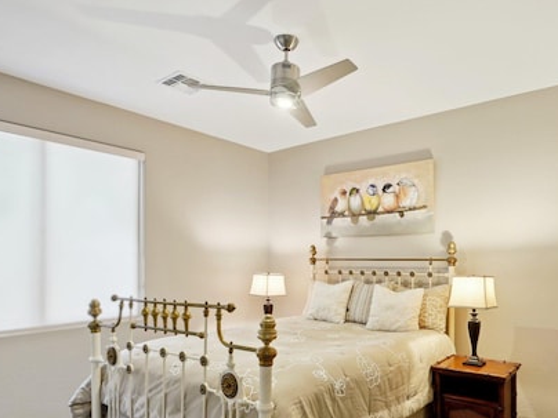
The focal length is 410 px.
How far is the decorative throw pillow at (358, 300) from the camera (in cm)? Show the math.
Edge pixels: (363, 281), (356, 323)
True size ≈ 37.9 cm
Size in pixels = √((363 − 356)² + (323 − 281)²) = 43 px
Depth = focal length × true size ÷ size in pixels = 410 × 37.9 ÷ 43 = 361.4 cm
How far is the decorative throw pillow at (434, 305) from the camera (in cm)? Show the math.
Edge pixels: (443, 284), (439, 332)
True size ≈ 39.7 cm
Size in pixels = √((443 − 439)² + (332 − 284)²) = 48 px
Depth = focal length × true size ÷ size in pixels = 410 × 39.7 ÷ 48 = 339.1 cm
